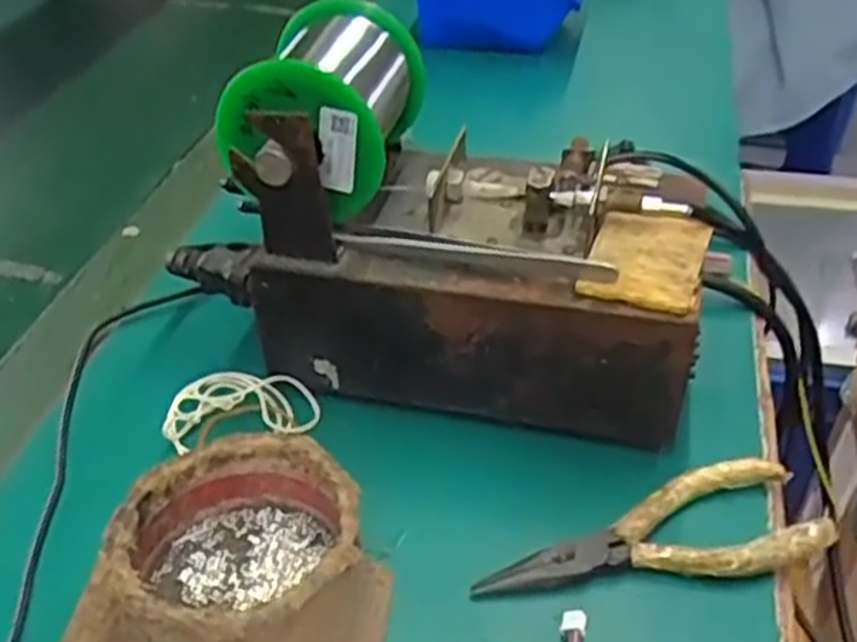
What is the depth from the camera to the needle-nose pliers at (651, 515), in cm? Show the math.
Edges: (481, 579), (821, 554)
Real size across the line of sight ≈ 12.5 cm
Apparent size = √((821 − 481)² + (579 − 554)²) = 341 px
Focal length ≈ 910 px
Distance from the camera = focal length × real size / apparent size = 910 × 12.5 / 341 = 33.4 cm
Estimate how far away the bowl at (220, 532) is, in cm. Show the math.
Edges: (92, 584), (353, 480)
Real size across the line of sight ≈ 9.7 cm
Apparent size = √((353 − 92)² + (584 − 480)²) = 281 px
Distance from the camera = focal length × real size / apparent size = 910 × 9.7 / 281 = 31.4 cm
